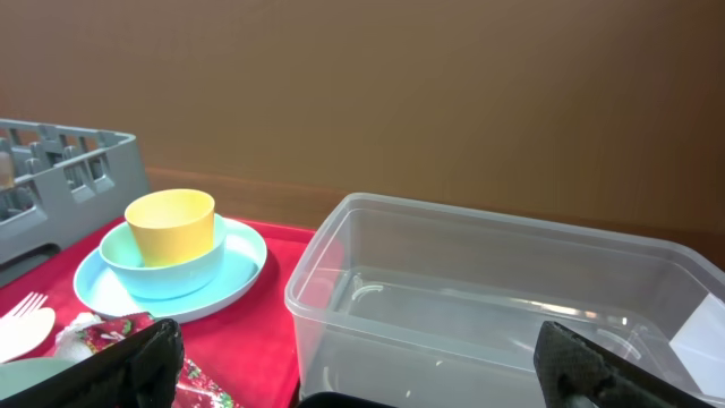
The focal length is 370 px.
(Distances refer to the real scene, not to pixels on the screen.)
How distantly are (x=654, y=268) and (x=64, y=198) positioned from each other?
1.970 feet

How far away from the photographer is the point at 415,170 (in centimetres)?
59.9

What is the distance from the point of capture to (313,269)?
26.6 cm

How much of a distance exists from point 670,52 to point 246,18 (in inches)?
22.64

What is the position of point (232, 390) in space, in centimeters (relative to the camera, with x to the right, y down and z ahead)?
(-9.6, 14.3, 27.8)

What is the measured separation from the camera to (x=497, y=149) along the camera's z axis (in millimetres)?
558

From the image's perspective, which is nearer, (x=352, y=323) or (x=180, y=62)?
(x=352, y=323)

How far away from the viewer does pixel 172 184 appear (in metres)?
0.618

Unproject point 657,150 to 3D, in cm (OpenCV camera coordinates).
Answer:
(42.1, -7.4, 51.3)

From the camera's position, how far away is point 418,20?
50.4 cm

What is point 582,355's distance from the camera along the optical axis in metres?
0.076

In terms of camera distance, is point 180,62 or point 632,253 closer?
point 632,253

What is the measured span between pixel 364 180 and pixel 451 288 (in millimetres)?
281

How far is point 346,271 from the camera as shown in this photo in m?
0.392

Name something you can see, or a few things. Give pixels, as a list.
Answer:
- clear tub (499, 296)

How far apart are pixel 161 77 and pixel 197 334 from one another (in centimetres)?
47.1

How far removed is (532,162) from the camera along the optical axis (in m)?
0.556

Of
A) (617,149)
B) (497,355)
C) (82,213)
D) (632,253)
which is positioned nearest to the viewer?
(497,355)
